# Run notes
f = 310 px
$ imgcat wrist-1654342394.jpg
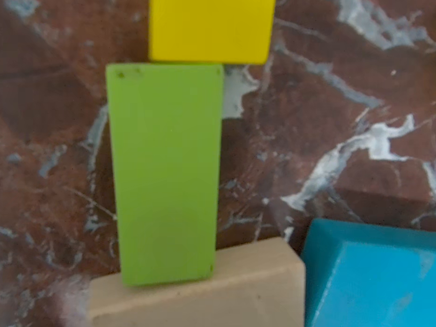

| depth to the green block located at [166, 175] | 7.1 centimetres |
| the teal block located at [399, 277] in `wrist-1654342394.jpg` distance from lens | 9.8 centimetres |
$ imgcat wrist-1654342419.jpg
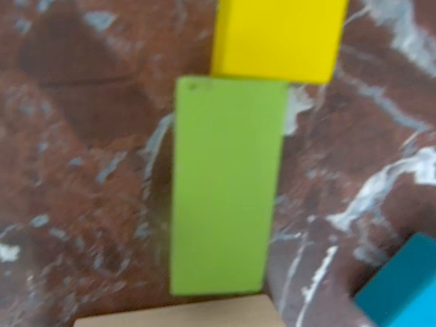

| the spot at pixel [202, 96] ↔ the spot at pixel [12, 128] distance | 4.7 centimetres |
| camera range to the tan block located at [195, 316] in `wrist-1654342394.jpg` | 8.3 centimetres |
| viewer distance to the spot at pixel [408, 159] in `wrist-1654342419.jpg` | 10.0 centimetres |
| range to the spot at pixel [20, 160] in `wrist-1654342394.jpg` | 7.3 centimetres |
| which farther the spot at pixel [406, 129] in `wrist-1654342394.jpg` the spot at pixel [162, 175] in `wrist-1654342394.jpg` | The spot at pixel [406, 129] in `wrist-1654342394.jpg` |
